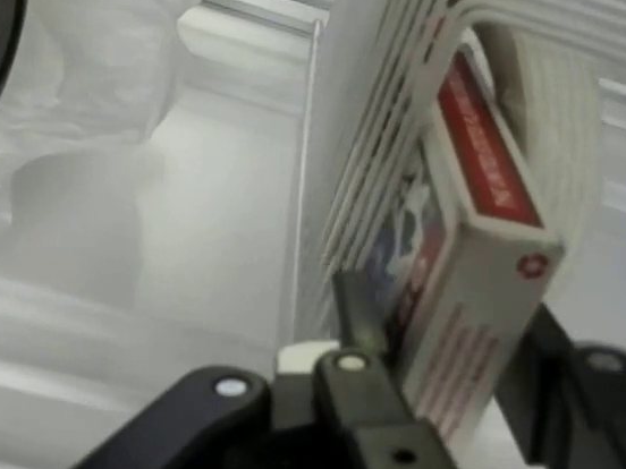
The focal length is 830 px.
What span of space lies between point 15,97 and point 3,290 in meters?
0.054

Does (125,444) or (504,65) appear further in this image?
(504,65)

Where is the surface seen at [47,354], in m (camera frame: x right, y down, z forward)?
(-0.070, 0.031, 0.216)

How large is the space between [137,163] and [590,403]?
8.62 inches

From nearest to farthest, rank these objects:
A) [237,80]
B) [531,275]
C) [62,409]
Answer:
[531,275] → [62,409] → [237,80]

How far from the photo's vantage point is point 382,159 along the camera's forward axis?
0.185 m

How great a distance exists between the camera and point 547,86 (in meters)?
0.167

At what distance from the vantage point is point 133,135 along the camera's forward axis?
0.239 meters

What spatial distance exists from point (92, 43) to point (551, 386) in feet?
0.532

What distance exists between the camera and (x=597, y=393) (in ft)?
0.388

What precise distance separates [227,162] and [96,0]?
0.337 ft

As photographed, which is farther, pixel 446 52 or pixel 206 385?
pixel 446 52

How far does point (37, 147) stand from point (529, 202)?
13.4 centimetres

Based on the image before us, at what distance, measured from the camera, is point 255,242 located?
0.285m

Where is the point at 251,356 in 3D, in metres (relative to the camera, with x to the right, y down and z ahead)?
(-0.018, 0.035, 0.240)

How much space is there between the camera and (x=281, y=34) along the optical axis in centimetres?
42.7

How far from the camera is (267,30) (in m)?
0.425

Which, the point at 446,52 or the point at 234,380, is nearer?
the point at 234,380

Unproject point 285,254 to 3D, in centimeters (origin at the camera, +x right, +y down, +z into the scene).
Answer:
(-1.0, 0.7, 28.6)

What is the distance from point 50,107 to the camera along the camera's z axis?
8.84 inches

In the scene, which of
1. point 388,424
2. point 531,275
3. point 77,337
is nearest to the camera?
point 388,424

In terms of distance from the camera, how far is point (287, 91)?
1.261 ft

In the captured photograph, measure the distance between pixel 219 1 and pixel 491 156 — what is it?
0.310 metres
